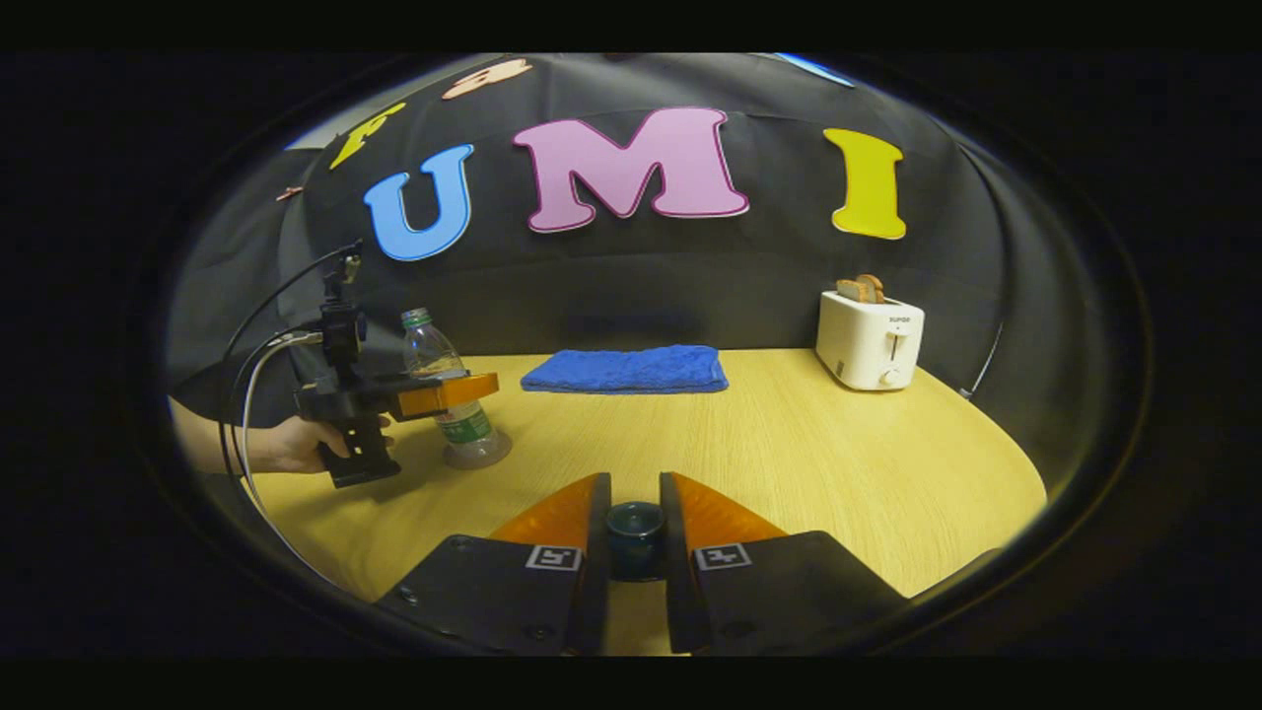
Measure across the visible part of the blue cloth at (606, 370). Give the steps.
True size ~ 35.7 cm
Opposite edges: (530, 372), (720, 368)
Size in pixels = sqrt((720 - 530)**2 + (372 - 368)**2) = 190 px
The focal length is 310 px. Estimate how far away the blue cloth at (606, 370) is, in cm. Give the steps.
Depth = focal length * true size / size in pixels = 310 * 35.7 / 190 = 58.2 cm
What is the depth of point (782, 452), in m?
0.326
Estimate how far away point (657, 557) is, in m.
0.092
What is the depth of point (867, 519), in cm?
19.6
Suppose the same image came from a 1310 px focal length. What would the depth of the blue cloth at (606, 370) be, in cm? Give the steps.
Depth = focal length * true size / size in pixels = 1310 * 35.7 / 190 = 246.1 cm
